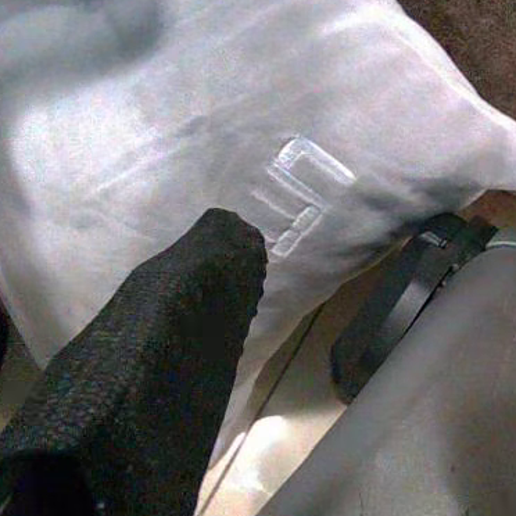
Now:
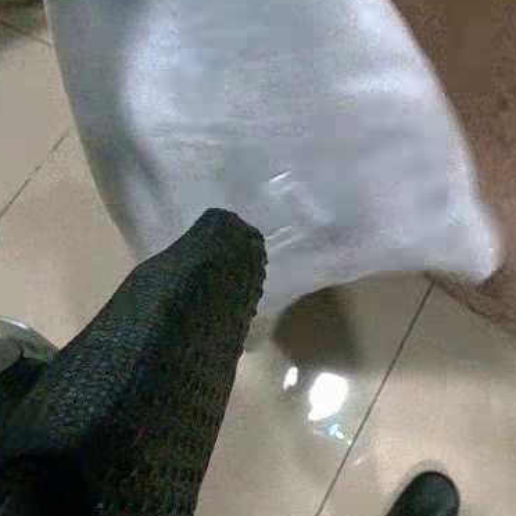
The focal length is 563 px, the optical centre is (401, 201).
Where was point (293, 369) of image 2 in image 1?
hidden
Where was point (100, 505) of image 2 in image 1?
on the gripper
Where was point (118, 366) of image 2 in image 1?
on the gripper
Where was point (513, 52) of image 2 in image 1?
out of view
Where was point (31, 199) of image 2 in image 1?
out of view
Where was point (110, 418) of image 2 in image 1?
on the gripper
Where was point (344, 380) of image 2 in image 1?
hidden
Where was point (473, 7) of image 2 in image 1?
out of view
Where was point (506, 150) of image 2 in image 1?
out of view
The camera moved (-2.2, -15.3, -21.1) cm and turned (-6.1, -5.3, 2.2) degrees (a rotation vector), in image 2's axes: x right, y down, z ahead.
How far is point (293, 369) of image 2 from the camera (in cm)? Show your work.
In image 1: hidden, so can't triangulate
Estimated depth ≈ 63.6 cm
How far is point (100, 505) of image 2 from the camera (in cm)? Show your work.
In image 1: it moves with the camera, so can't triangulate
Estimated depth ≈ 5.6 cm
